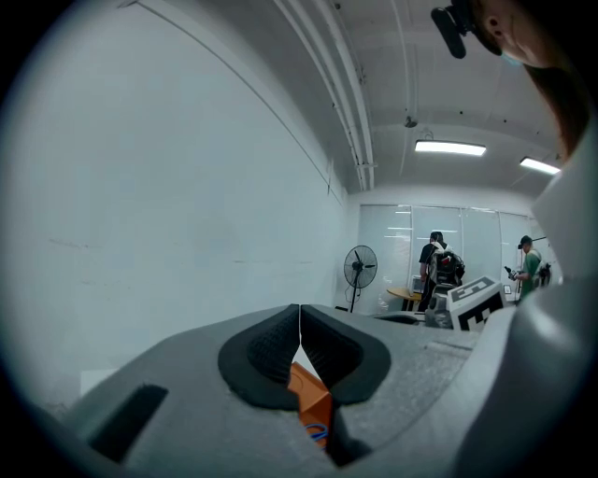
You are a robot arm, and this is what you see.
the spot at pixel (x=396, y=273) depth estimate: 7.6 ft
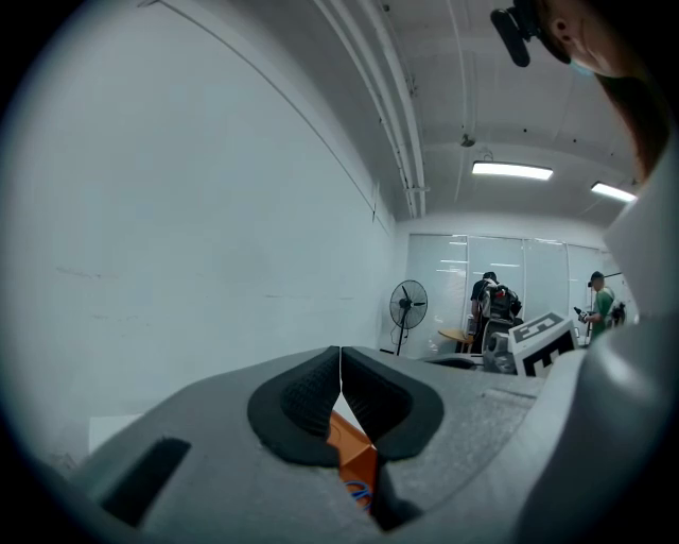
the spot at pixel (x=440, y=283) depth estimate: 8.1 ft
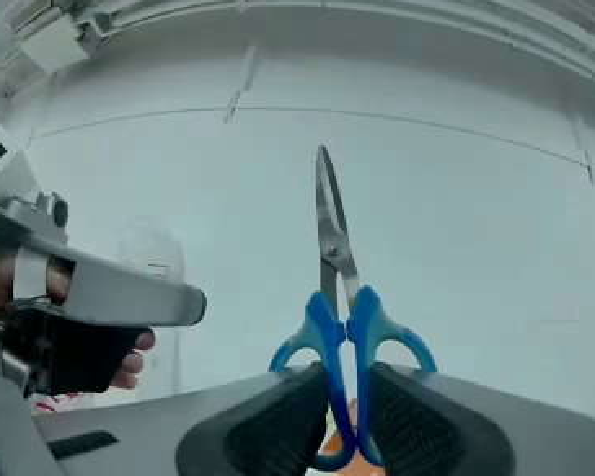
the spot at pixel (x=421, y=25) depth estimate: 4.6 ft
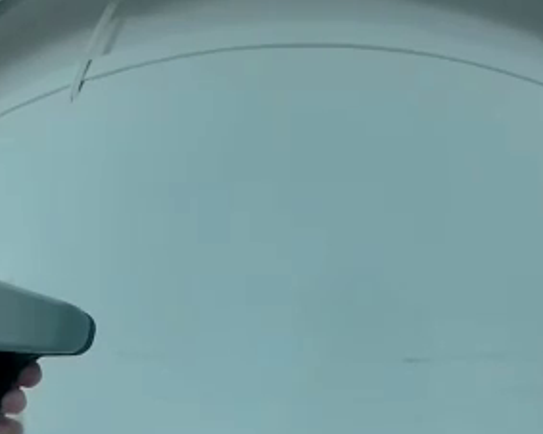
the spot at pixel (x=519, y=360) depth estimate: 1.8 ft
